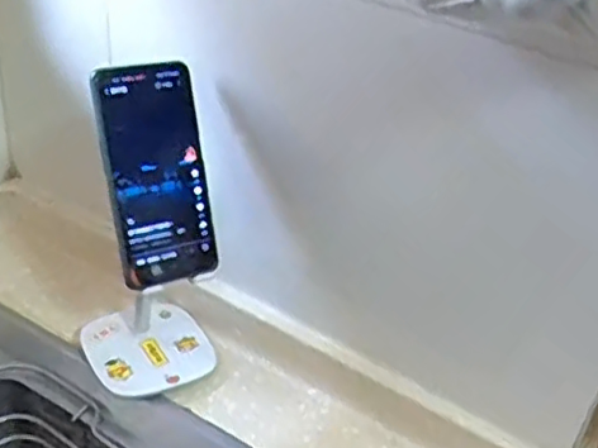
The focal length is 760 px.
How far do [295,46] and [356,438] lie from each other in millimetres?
320

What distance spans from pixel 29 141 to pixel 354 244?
1.315 feet

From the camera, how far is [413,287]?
600 mm

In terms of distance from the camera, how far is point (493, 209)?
1.691 feet

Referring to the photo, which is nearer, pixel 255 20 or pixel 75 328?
pixel 255 20

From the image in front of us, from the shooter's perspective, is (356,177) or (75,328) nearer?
(356,177)

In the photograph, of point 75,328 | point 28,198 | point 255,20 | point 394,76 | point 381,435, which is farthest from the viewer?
point 28,198

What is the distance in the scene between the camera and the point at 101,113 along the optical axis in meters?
0.552

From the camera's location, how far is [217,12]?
0.566 meters

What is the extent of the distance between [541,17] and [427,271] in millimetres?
297

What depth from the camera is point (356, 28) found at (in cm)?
49.9

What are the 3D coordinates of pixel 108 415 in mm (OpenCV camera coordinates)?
(-158, 159, 630)

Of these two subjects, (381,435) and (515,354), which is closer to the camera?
(515,354)

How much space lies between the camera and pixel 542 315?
54.5 centimetres

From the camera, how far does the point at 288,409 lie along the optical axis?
0.651m

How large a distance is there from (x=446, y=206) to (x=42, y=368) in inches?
15.02

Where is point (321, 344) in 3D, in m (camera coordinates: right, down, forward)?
(0.019, 0.103, 0.648)

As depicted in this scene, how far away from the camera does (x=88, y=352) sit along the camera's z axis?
66.0 centimetres

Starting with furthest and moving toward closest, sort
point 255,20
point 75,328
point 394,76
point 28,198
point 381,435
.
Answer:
point 28,198 → point 75,328 → point 381,435 → point 255,20 → point 394,76

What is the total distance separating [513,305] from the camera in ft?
1.823

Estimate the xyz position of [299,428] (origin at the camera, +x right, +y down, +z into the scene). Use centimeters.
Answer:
(0.1, 17.0, 63.3)

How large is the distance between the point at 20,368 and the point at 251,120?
307mm

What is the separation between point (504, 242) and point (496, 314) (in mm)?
66
